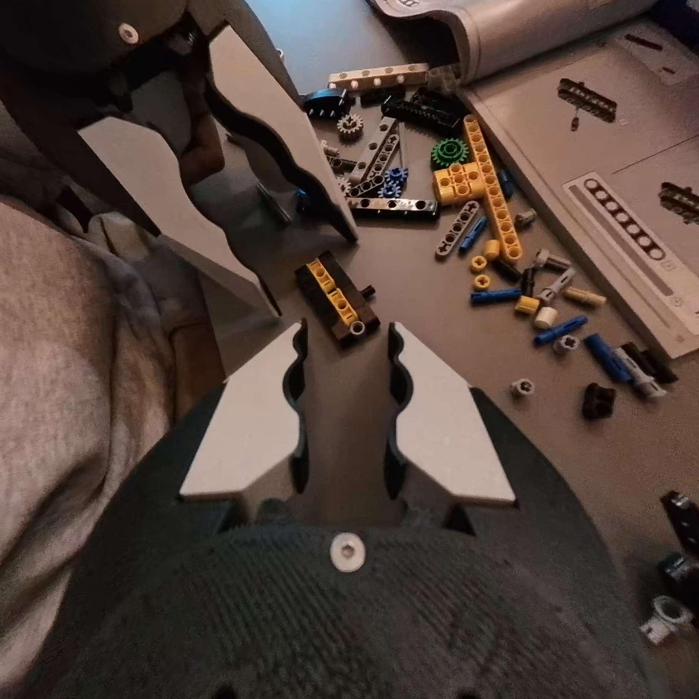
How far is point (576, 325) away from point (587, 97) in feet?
0.47

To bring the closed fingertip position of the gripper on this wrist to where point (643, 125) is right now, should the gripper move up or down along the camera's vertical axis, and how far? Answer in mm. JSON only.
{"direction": "up", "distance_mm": 109}

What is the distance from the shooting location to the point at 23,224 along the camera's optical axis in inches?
6.53

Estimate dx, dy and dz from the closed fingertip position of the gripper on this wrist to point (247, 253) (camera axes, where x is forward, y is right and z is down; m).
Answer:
(0.033, -0.065, -0.047)

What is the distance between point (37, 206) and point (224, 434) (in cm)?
32.0

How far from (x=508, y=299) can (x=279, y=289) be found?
12.6 cm

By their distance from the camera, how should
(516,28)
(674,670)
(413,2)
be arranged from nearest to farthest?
(674,670), (516,28), (413,2)

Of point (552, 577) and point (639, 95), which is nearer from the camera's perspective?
point (552, 577)

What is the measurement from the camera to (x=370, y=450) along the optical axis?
14.1cm

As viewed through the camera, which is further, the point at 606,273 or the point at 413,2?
the point at 413,2

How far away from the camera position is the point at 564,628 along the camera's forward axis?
0.137 ft

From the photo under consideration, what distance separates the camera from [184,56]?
11.9 centimetres

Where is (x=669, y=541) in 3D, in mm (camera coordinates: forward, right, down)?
(113, 124, 74)

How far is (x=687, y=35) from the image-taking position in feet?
0.57

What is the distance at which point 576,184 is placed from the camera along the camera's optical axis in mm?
158

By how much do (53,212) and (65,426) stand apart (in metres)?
0.24

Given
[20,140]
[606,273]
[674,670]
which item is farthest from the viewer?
[20,140]

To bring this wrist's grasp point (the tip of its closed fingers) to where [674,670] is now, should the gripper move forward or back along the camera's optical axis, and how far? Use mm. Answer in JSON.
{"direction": "back", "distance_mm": 50}

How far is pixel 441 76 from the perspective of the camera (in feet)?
0.63

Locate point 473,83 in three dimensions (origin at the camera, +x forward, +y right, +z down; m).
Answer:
(0.182, 0.077, -0.165)

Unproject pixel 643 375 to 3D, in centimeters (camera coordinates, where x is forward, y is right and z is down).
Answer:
(12.6, 12.6, 1.1)

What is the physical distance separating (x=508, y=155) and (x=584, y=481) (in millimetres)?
173

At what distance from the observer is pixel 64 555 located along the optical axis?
125 millimetres

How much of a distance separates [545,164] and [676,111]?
0.253 ft

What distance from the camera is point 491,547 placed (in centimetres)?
5.1

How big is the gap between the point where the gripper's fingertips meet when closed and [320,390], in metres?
0.04

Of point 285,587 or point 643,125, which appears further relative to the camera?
point 643,125
